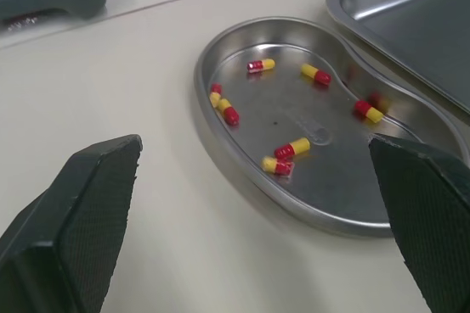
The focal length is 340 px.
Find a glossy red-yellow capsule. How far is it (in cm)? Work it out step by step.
Position in the image: (231, 118)
Edge pixels: (220, 100), (236, 125)
Span in the image = √((236 − 220)² + (125 − 100)²) = 30 px
Physical span ≈ 2.0 cm
Depth = focal length × physical span / span in the image = 340 × 2.0 / 30 = 22.7 cm
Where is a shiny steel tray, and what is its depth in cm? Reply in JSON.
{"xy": [331, 191], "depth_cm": 17.4}
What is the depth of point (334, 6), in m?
0.264
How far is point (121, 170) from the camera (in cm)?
8.5
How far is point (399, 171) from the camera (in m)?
0.084
